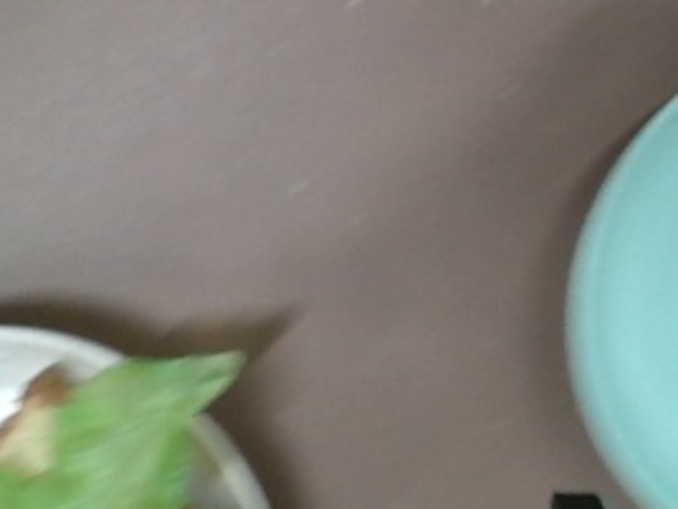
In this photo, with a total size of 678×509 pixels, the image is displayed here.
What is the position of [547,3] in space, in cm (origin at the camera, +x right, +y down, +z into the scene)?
(7.1, -8.5, 32.6)

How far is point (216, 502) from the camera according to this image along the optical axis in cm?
36.8

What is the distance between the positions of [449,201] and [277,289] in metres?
0.07

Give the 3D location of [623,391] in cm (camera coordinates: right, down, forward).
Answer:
(9.8, 4.6, 34.2)

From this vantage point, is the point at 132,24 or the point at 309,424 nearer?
the point at 132,24

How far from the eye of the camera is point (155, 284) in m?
0.37

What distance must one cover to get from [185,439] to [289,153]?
0.10 m

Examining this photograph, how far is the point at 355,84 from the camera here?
339mm

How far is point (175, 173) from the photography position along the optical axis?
0.35m

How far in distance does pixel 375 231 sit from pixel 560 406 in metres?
0.09

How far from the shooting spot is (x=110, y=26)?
34.2cm

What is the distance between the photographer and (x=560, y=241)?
1.138 feet

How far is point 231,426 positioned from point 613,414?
0.459 feet

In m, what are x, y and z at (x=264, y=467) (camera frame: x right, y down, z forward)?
(-0.028, 0.080, 0.381)

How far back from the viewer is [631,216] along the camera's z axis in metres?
0.33

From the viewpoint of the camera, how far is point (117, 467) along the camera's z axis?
1.121 feet

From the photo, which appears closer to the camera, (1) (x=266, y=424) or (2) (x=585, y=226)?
(2) (x=585, y=226)

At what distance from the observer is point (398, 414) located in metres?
0.37

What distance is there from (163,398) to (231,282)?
50 mm

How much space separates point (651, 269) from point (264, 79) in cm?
14.9

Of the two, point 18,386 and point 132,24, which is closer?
point 132,24
